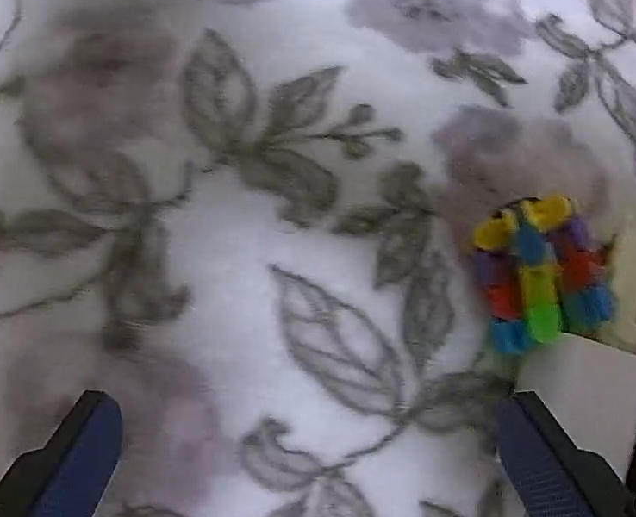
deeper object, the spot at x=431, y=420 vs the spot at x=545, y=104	The spot at x=545, y=104
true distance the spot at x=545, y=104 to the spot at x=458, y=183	2.1 inches
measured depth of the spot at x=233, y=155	6.7 inches
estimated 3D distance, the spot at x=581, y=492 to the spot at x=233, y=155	5.5 inches
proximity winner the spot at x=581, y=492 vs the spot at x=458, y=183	The spot at x=581, y=492
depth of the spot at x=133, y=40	6.8 inches
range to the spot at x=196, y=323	6.2 inches
